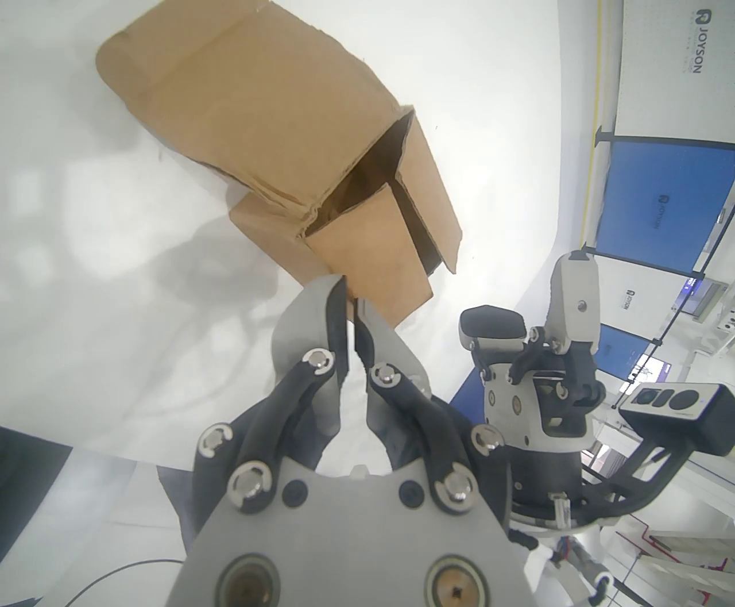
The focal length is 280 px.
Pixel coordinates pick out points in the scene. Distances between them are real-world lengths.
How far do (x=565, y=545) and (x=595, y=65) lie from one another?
10.314ft

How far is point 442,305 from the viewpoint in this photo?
34.8 centimetres

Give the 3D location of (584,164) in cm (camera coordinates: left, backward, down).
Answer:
(-206.0, -236.3, -124.7)

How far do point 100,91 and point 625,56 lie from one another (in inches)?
126.14

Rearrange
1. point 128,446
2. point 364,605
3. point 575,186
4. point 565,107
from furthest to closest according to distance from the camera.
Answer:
point 575,186 → point 565,107 → point 128,446 → point 364,605

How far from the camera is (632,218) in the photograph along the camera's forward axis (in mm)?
2550

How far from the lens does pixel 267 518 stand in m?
0.054

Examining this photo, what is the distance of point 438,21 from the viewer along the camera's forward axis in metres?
0.194

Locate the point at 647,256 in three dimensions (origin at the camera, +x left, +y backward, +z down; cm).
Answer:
(-301.0, -265.6, -47.6)

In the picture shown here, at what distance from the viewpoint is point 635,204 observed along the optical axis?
2.447 meters

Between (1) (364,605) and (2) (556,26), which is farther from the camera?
(2) (556,26)

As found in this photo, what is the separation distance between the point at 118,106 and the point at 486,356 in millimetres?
280

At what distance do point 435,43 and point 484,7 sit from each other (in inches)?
3.07

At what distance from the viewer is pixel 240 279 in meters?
0.173

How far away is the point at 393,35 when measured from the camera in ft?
0.578

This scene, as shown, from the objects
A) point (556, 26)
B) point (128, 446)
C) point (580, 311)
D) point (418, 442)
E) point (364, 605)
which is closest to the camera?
point (364, 605)

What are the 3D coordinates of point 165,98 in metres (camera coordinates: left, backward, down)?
(0.073, -0.099, -0.078)

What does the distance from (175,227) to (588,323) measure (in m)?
0.223

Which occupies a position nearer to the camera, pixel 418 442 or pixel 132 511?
pixel 418 442

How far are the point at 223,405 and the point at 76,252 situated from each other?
5.09 inches

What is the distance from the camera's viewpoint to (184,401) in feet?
0.582

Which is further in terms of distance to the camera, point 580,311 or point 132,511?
point 132,511

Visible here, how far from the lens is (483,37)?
0.752ft
